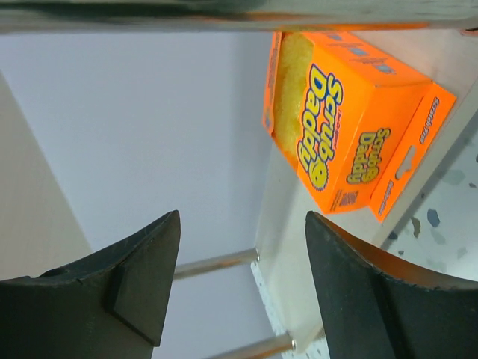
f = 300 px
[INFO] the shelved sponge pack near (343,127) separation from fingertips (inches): 3.4
